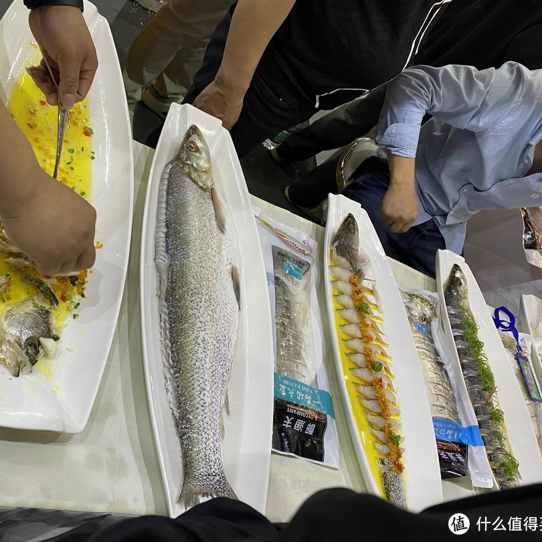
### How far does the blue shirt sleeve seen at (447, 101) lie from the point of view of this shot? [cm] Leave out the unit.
122.6

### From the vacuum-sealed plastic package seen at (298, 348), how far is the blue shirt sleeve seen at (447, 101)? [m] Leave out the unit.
0.764

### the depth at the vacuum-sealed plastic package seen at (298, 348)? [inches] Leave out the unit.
35.1

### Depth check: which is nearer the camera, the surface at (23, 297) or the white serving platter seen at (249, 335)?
surface at (23, 297)

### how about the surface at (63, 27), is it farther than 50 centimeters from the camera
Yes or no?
Yes

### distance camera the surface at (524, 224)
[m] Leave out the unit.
1.663

